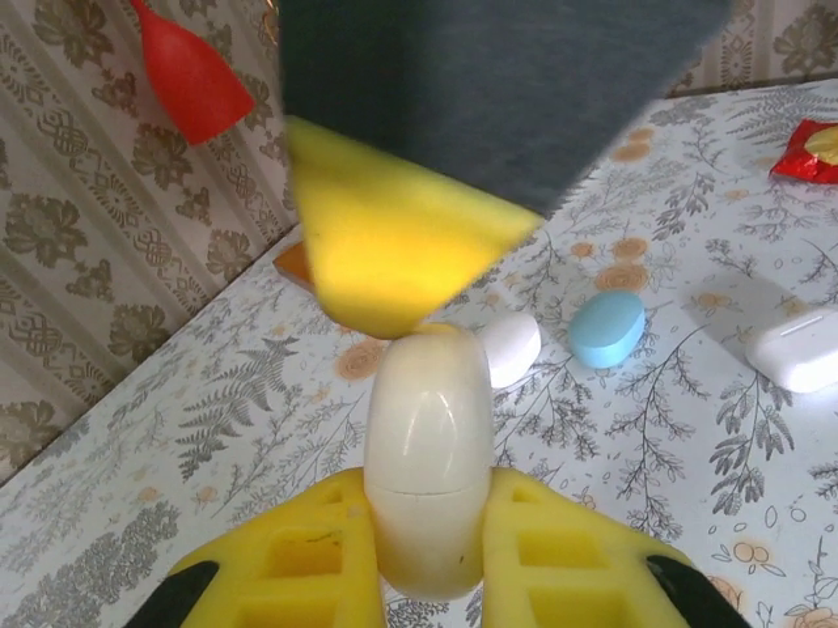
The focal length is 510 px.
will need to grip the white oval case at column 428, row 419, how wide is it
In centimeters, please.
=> That'd be about 2.0cm.
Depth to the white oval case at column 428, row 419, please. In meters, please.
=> I'd estimate 0.075m.
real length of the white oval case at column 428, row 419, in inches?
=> Approximately 1.7in.
